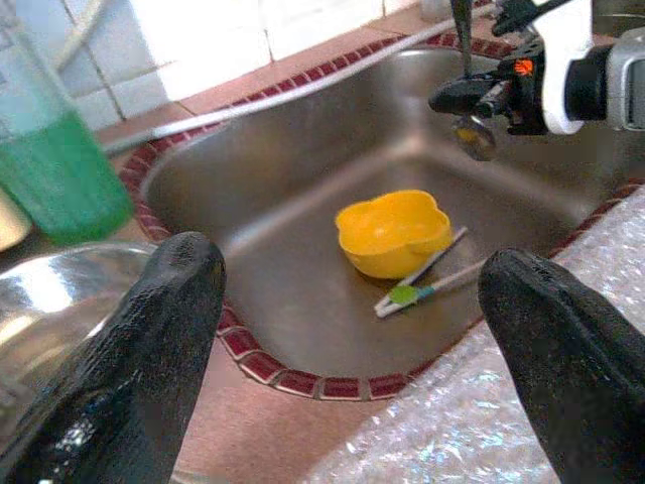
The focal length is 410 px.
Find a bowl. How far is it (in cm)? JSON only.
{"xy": [390, 232], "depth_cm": 43.6}
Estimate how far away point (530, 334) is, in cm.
7.9
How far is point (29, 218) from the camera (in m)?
0.267
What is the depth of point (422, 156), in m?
0.557
